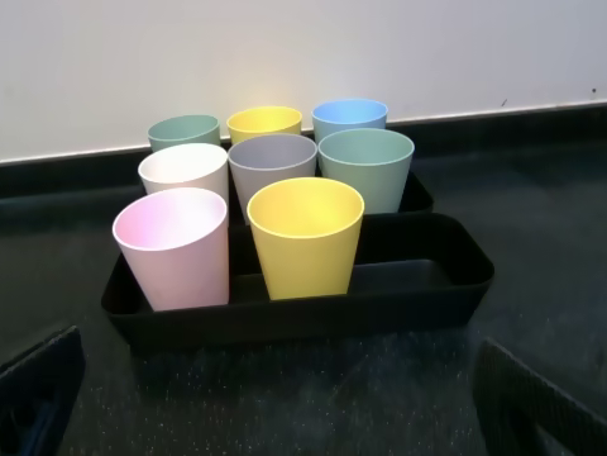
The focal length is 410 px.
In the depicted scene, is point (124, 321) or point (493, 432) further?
point (124, 321)

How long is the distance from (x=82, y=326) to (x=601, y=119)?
742mm

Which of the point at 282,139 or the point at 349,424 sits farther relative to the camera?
the point at 282,139

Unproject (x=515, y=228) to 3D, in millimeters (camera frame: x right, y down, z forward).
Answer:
(224, 1, 463)

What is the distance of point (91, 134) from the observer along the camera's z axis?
57.7cm

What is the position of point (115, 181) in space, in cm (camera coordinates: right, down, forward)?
(-28.2, -6.9, 58.6)

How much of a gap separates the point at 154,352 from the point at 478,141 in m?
0.546

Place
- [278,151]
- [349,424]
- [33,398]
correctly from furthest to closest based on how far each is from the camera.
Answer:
[278,151], [349,424], [33,398]

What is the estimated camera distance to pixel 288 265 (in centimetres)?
30.3

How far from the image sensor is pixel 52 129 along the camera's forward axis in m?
0.564

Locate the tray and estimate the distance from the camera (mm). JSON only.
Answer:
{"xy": [435, 271], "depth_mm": 398}

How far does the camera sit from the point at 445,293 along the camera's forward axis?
1.031ft

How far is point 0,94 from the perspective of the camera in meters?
0.530

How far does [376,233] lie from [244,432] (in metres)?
0.210

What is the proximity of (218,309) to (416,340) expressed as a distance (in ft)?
0.513

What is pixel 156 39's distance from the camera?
52.8 cm

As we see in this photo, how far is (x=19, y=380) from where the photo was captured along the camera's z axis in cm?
7.6

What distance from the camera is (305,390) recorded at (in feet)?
0.953
